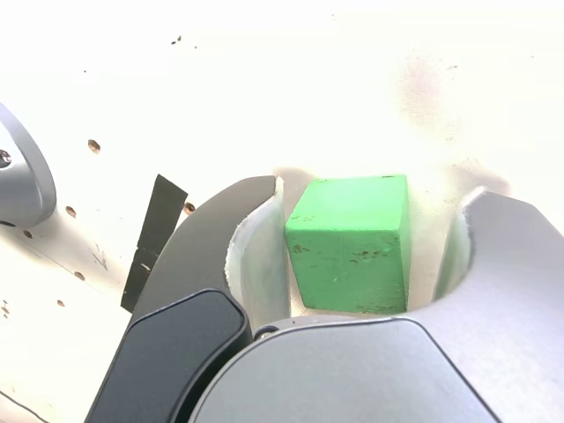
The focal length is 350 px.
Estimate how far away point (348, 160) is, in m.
0.145
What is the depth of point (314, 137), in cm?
14.4
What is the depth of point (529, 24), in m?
0.102
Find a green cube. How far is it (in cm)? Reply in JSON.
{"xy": [347, 226], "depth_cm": 11.3}
